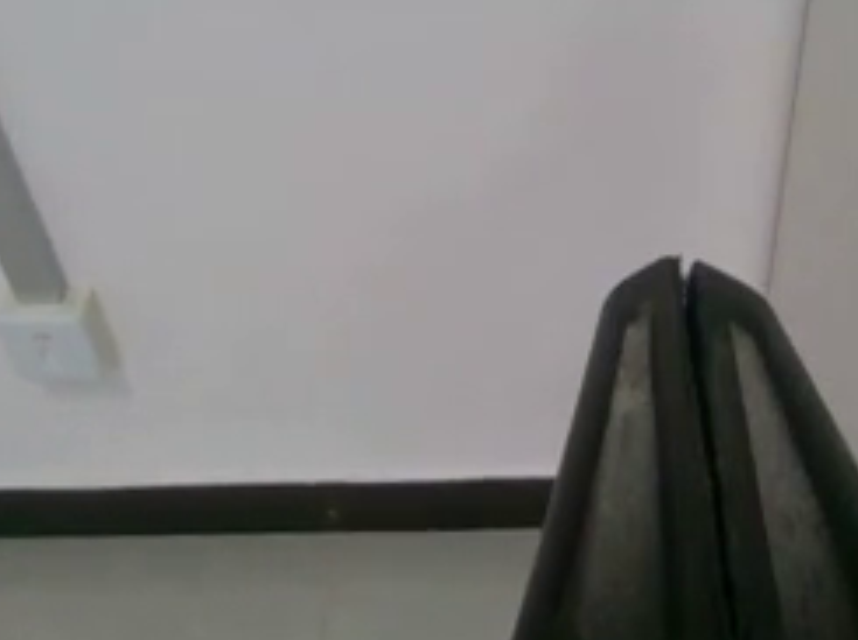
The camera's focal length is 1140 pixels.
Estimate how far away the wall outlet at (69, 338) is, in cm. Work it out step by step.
True size ≈ 6.8 cm
Endpoints: (9, 350), (105, 331)
Size in the image = sqrt((105 - 9)^2 + (350 - 331)^2) = 98 px
Distance from the camera = focal length * true size / size in the image = 1140 * 6.8 / 98 = 79.1 cm
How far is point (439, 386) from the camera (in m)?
0.859
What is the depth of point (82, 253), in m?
0.762
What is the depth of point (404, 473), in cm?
92.4
